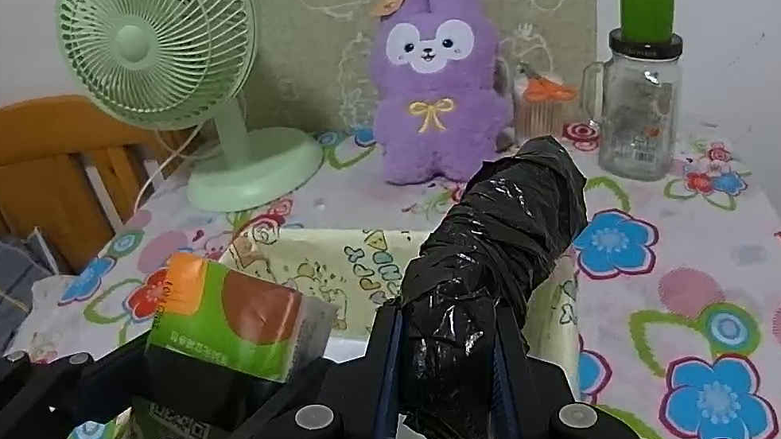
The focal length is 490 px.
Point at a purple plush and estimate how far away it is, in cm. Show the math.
Location: (440, 111)
Edge pixels: (375, 84), (494, 76)
Size in the image = √((494 − 375)² + (84 − 76)²) = 119 px
Physical size ≈ 12.4 cm
Depth = focal length × physical size / size in the image = 490 × 12.4 / 119 = 51.1 cm
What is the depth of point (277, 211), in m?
0.488
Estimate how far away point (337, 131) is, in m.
0.635
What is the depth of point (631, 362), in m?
0.291
